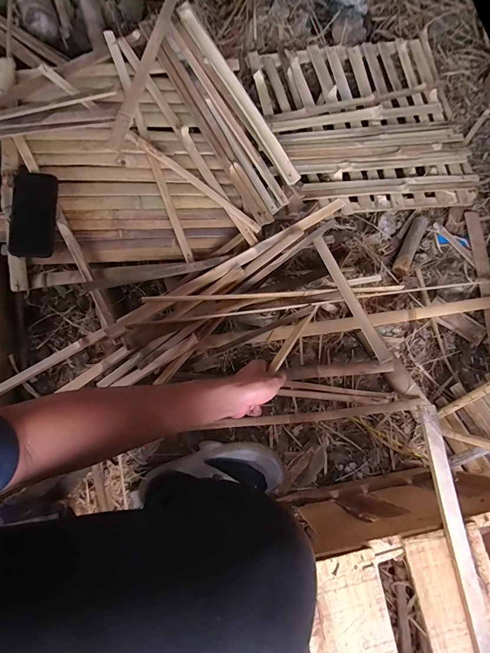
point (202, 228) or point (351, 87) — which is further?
point (351, 87)

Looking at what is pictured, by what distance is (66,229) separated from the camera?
646 mm

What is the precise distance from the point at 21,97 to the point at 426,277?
947 millimetres

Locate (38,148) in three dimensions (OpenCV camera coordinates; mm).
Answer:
(-409, -350, 689)

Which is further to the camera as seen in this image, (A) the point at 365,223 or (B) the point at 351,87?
(B) the point at 351,87

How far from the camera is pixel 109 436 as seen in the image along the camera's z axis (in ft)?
1.102

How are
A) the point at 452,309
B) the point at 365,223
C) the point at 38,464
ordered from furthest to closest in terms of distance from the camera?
the point at 365,223
the point at 452,309
the point at 38,464

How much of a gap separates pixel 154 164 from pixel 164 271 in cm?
24.8

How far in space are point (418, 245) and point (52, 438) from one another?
33.32 inches

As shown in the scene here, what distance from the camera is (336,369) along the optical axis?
0.706 meters

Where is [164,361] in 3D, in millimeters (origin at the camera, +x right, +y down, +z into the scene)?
(-152, 70, 623)

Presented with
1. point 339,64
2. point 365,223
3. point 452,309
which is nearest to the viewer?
point 452,309

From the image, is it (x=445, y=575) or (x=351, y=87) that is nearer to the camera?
(x=445, y=575)

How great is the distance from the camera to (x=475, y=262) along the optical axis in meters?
0.814

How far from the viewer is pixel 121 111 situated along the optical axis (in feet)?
2.135

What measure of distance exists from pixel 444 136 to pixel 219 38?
65.6 cm

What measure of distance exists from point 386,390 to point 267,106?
29.82 inches

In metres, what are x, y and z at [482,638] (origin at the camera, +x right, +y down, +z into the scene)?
(0.242, 0.320, 0.314)

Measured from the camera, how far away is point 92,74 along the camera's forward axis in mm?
738

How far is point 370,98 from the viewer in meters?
0.877

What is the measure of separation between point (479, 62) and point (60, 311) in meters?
1.322

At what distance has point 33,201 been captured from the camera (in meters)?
0.883

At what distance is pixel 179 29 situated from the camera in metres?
0.784
